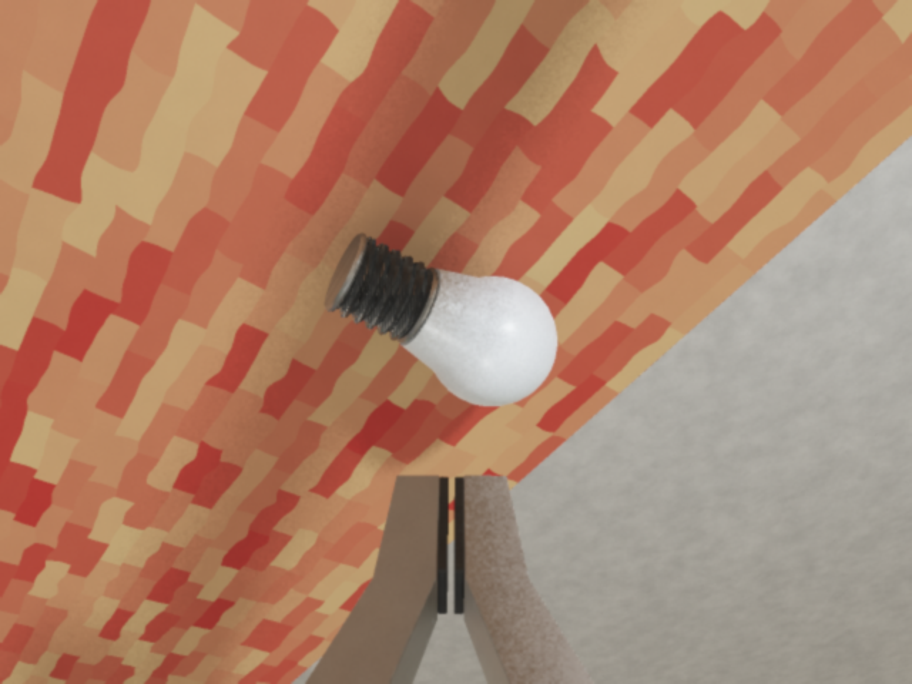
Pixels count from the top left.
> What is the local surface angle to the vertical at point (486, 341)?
51°
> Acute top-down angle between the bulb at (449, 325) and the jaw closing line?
32°
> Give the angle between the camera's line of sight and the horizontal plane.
52°
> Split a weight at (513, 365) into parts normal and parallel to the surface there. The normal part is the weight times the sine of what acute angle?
70°
